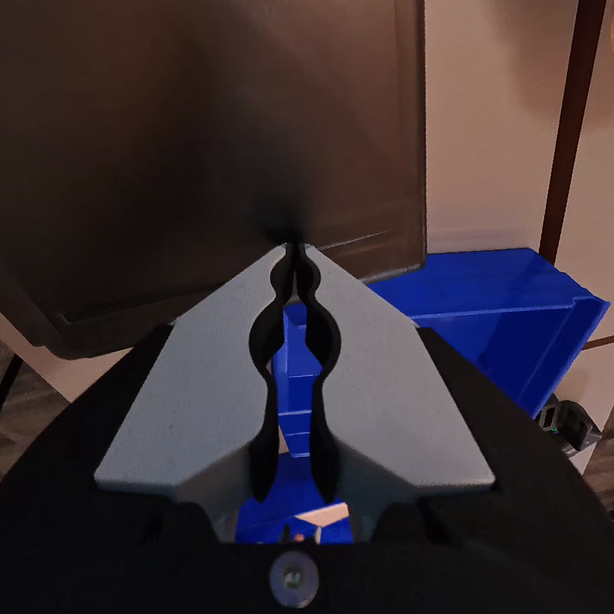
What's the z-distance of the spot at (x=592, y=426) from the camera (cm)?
Its depth is about 59.5 centimetres.
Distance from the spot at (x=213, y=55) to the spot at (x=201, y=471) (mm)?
Around 102 millimetres, point to point.
